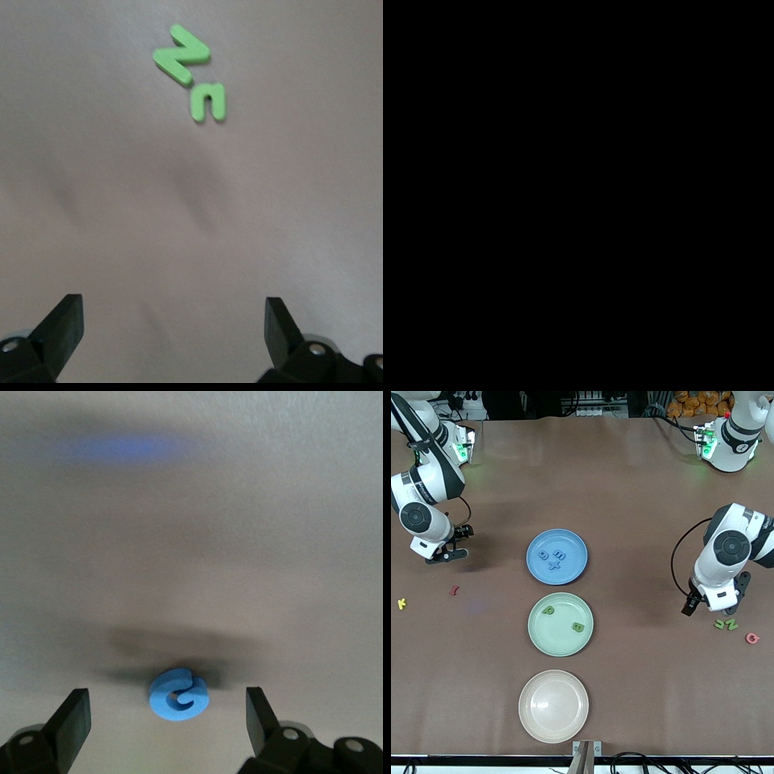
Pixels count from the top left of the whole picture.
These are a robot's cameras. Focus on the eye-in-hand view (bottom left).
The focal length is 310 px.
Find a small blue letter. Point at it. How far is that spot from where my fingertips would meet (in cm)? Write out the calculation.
Where the fingertips would meet: at (168, 696), depth ≈ 16.4 cm
Small blue letter: at (178, 694), depth ≈ 16.7 cm
Forward = object depth − fingertip depth = 16.7 − 16.4 = 0.3 cm
Right of the fingertips ≈ 0.5 cm
Down from the fingertips ≈ 0.0 cm
Distance = √(forward² + right² + down²) = √(0.3² + 0.5² + 0.0²) = 0.6 cm
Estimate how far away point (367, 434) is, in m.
0.12
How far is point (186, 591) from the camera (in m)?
0.15
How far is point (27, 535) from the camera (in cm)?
13.0
